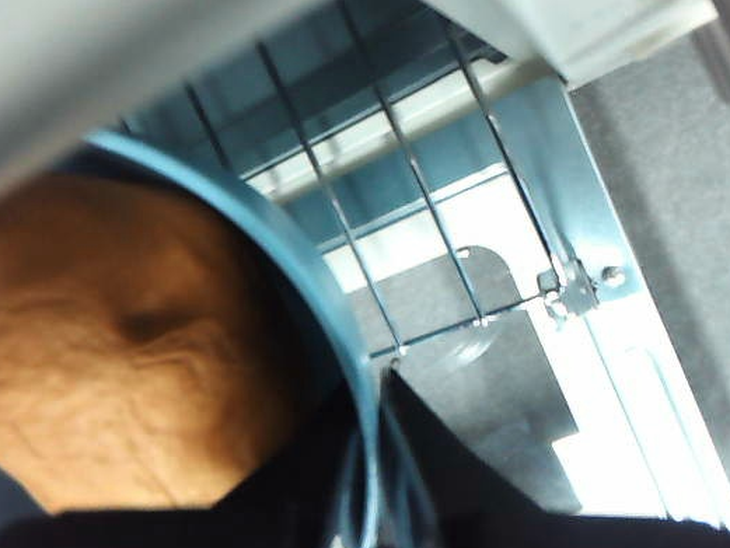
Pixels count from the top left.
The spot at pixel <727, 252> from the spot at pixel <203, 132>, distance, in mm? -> 177 mm
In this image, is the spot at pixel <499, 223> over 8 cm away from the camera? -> Yes
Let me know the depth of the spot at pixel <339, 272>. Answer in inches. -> 8.7 in
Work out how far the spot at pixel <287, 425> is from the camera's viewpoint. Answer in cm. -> 12.3 cm
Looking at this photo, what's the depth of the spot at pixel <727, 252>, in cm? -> 20.4 cm
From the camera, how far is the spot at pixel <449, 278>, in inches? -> 9.4 in
